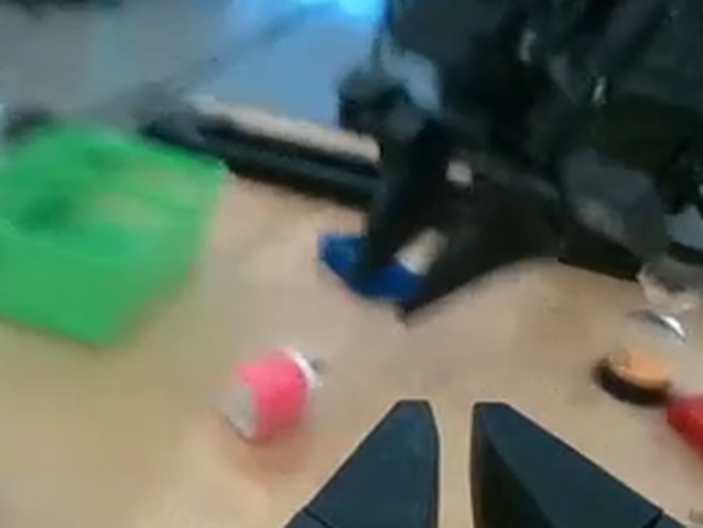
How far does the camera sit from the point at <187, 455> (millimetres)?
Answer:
383 millimetres.
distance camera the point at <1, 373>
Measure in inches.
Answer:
16.2 inches.
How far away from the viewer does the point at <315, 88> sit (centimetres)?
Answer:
347.3 centimetres.
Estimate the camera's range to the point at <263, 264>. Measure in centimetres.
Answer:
56.0 centimetres.
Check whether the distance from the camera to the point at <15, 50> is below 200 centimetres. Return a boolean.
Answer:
False
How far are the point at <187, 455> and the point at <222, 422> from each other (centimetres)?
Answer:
2.9 centimetres.
